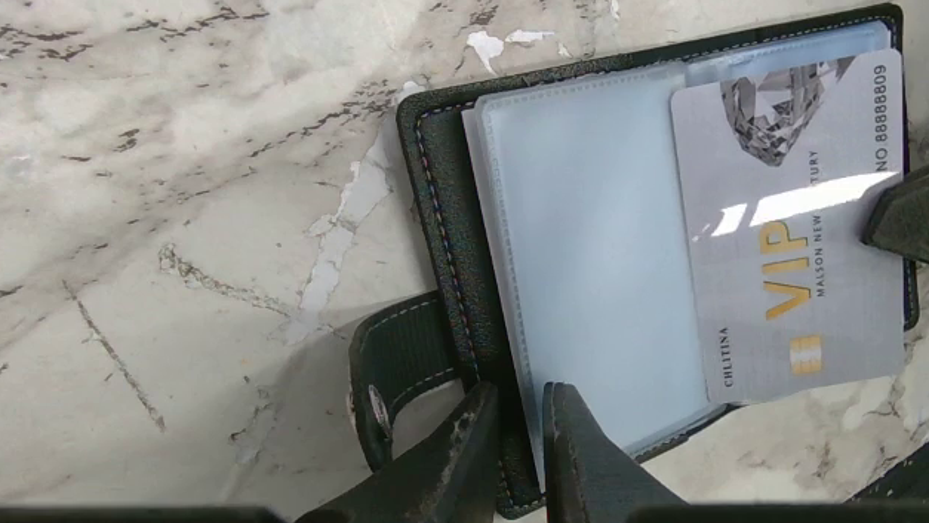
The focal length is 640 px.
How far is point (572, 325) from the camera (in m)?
0.151
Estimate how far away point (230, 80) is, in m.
0.118
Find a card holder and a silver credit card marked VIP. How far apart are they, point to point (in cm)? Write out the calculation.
Card holder: pixel (464, 351), depth ≈ 14.4 cm
Silver credit card marked VIP: pixel (787, 134), depth ≈ 16.2 cm
Offset across the image ≈ 9.6 cm
Depth offset = 16.2 - 14.4 = 1.8 cm
Distance = √(offset across the image² + depth offset²) = √(9.6² + 1.8²) = 9.8 cm
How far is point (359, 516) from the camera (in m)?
0.074
